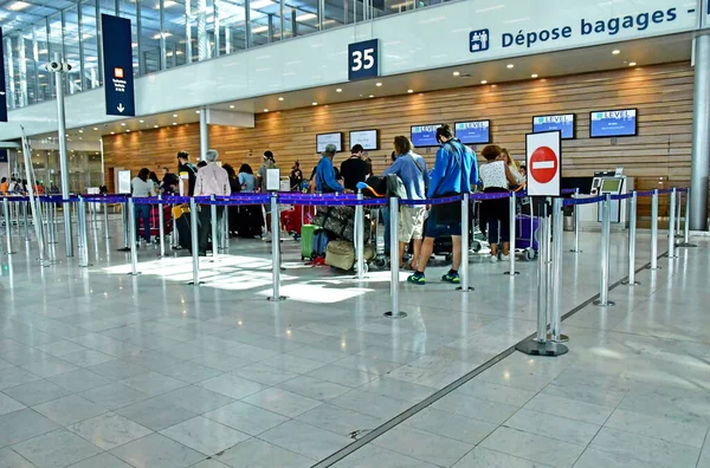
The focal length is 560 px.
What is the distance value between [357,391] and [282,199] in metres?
2.76

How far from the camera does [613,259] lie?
306 inches

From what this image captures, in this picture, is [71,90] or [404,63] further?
[71,90]

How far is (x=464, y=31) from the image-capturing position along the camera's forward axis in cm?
1189

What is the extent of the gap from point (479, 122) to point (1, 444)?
12981 millimetres

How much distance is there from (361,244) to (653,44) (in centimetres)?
738

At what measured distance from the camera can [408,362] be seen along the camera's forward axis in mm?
3443

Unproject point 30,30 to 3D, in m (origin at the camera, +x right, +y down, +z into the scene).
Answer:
(-14.41, -9.05, 24.81)

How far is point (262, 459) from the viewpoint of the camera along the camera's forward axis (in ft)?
7.39

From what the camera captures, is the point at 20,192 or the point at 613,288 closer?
the point at 613,288

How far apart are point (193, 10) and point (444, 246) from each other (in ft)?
48.6

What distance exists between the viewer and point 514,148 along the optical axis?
44.9 feet

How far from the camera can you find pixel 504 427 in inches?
98.5

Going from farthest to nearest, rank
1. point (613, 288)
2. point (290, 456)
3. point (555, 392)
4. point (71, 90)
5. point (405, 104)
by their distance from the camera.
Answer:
point (71, 90)
point (405, 104)
point (613, 288)
point (555, 392)
point (290, 456)

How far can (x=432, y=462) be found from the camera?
7.20 feet

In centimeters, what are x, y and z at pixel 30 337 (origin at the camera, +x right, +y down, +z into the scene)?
(-244, 78, 420)

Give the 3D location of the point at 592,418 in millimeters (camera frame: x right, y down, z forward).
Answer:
(1088, 849, 2564)

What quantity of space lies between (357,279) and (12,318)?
345 centimetres

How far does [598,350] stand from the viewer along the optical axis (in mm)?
3609

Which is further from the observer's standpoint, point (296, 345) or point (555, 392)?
point (296, 345)

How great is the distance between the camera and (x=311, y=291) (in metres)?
5.86

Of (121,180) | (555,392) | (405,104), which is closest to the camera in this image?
(555,392)

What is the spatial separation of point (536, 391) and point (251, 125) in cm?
1790
